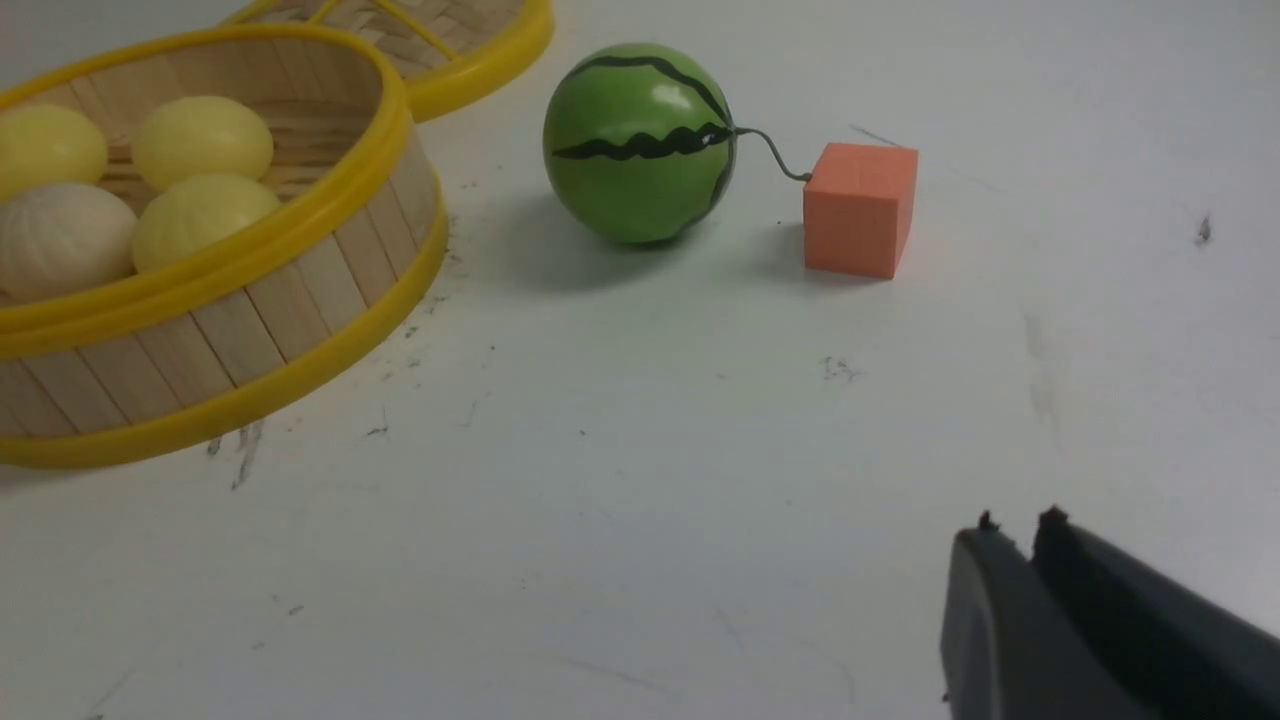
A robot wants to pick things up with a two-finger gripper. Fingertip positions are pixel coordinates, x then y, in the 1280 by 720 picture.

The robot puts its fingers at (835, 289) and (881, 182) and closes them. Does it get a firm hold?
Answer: Yes

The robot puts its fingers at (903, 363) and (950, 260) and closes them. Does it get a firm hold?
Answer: No

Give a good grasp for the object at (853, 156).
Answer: [[789, 222], [939, 241]]

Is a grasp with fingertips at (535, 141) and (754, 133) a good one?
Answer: Yes

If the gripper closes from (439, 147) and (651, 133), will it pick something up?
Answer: No

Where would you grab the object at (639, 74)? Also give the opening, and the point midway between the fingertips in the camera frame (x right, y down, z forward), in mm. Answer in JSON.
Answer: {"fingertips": [[534, 172], [741, 114]], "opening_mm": 83, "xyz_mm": [-7, -89, 346]}

